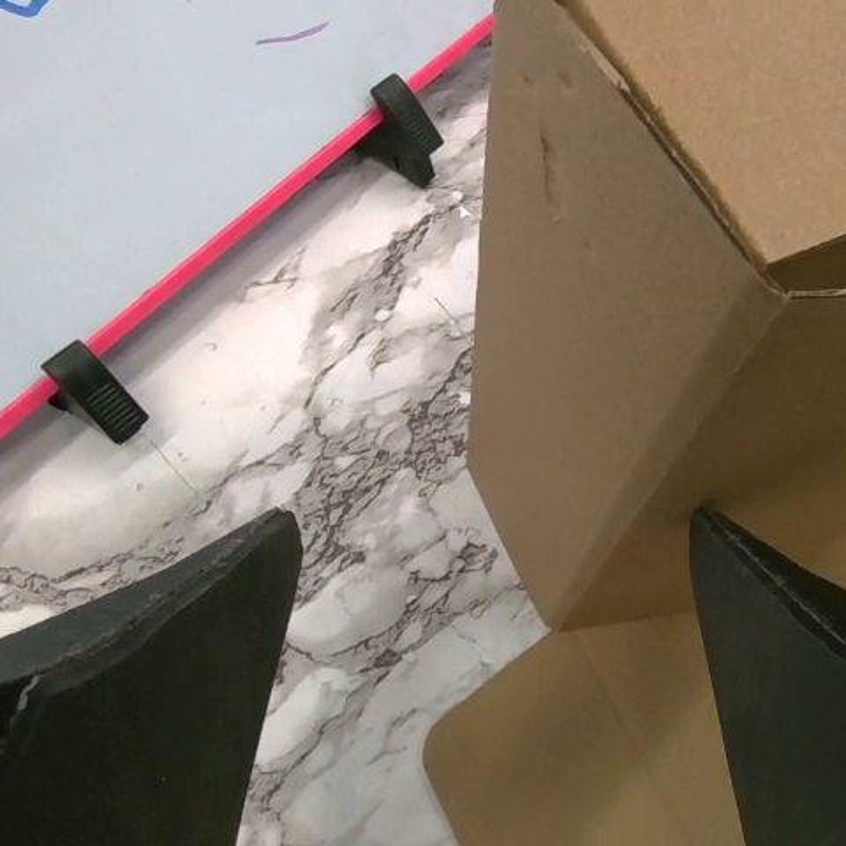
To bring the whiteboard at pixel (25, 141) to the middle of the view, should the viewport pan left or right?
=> left
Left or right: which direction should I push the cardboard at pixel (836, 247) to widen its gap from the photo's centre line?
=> right
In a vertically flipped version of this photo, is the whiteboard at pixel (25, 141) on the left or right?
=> left
